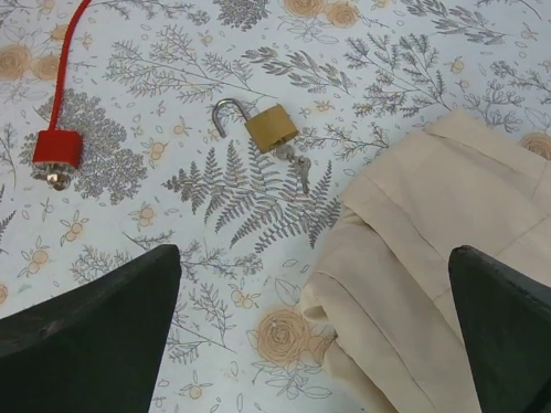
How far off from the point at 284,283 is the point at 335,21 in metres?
0.252

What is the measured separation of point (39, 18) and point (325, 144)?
0.315m

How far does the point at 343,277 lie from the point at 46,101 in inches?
13.02

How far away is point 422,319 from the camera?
29.8 centimetres

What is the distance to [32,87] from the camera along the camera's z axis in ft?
1.521

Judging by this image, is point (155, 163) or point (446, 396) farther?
point (155, 163)

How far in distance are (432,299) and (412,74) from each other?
0.725 feet

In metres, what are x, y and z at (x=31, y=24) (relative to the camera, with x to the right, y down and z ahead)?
(-0.239, -0.179, 0.485)

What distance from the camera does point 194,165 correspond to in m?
0.423

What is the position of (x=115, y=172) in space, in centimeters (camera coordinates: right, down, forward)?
(-13.9, -3.0, 42.9)

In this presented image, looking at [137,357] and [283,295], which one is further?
[283,295]

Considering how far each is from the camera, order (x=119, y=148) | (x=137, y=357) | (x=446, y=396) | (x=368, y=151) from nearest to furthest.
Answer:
1. (x=137, y=357)
2. (x=446, y=396)
3. (x=368, y=151)
4. (x=119, y=148)

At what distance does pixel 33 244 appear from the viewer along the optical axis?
1.373 feet

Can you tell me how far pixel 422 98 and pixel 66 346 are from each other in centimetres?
39.0

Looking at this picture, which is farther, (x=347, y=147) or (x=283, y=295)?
(x=347, y=147)

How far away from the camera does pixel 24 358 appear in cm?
7.5

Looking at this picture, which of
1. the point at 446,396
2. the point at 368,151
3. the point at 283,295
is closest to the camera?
the point at 446,396

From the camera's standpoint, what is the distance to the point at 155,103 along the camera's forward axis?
1.460 feet

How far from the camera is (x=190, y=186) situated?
41.8 cm

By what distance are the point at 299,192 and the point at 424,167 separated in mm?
107

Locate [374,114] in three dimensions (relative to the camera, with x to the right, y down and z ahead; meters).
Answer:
(0.089, -0.082, 0.418)

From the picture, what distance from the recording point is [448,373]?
28.7cm

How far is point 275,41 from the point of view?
1.478ft
